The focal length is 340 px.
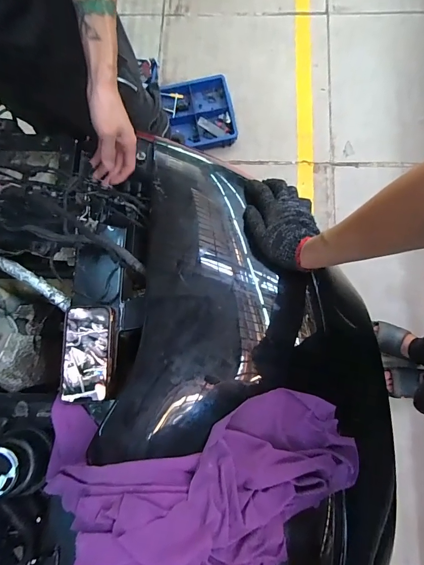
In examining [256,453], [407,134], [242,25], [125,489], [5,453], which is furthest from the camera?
[242,25]

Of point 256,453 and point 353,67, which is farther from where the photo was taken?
point 353,67

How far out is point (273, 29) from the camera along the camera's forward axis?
1.688 metres

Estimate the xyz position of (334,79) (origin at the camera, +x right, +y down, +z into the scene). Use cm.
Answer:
(58.0, -95.1, 158.8)

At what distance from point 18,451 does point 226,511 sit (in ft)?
1.072

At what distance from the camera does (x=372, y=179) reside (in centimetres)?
145.7

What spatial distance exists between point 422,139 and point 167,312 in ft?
5.206

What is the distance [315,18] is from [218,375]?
1901 mm

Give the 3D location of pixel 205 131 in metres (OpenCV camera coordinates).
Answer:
(-0.028, -0.674, 1.528)

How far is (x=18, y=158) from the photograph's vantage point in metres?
0.735

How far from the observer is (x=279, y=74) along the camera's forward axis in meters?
1.670

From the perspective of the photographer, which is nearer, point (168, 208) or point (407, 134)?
point (168, 208)

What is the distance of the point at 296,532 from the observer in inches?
25.40

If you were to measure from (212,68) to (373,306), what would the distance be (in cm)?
135.2

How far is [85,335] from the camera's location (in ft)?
1.753

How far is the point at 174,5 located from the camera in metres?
1.741

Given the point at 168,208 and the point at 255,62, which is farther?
the point at 255,62

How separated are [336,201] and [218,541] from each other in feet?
4.493

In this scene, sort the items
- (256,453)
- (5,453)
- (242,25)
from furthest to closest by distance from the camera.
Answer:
1. (242,25)
2. (5,453)
3. (256,453)

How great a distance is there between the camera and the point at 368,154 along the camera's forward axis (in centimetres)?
149.7

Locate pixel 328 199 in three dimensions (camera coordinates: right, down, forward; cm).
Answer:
(51.1, -36.4, 146.6)

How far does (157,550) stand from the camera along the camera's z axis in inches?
14.31

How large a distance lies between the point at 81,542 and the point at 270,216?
1.592 feet
